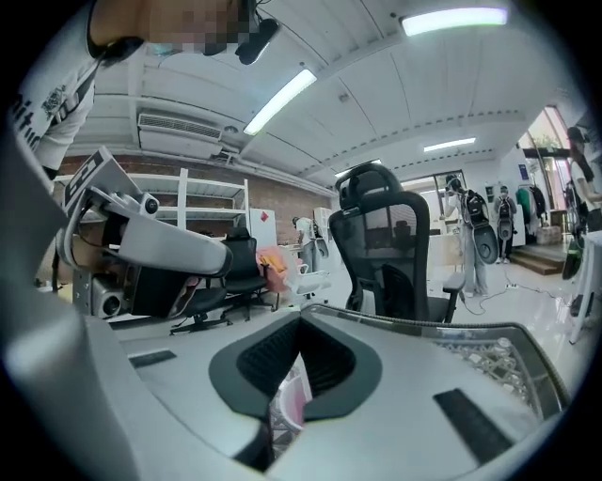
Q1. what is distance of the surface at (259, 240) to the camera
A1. 223.5 cm

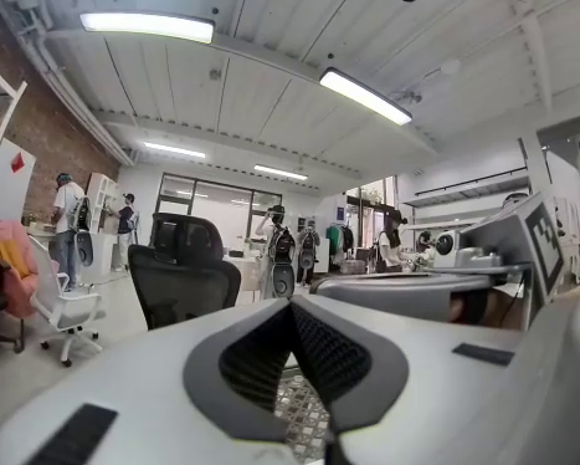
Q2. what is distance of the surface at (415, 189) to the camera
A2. 450.0 cm

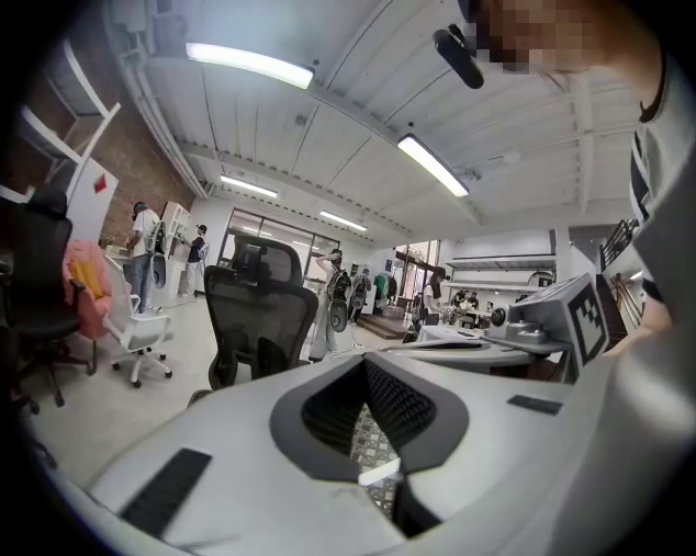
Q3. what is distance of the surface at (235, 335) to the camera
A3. 61.4 cm

